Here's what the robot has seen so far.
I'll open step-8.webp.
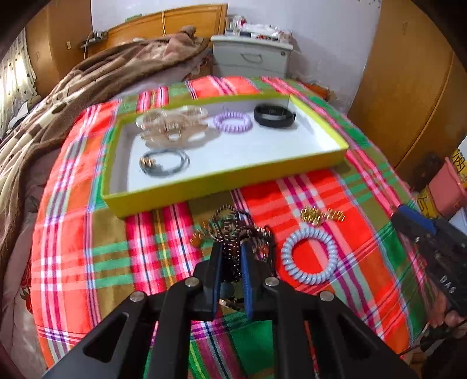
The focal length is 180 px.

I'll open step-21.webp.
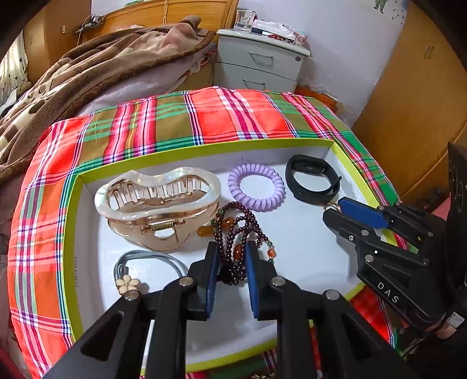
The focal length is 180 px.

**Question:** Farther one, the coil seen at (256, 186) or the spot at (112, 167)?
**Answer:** the coil seen at (256, 186)

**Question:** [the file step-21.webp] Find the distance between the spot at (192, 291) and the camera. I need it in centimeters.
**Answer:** 7 cm

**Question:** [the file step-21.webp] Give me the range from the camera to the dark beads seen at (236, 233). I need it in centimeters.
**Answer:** 13 cm

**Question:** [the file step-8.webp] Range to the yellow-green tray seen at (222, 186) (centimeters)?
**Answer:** 17 cm

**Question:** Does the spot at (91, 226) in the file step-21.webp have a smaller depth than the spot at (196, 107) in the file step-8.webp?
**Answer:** yes

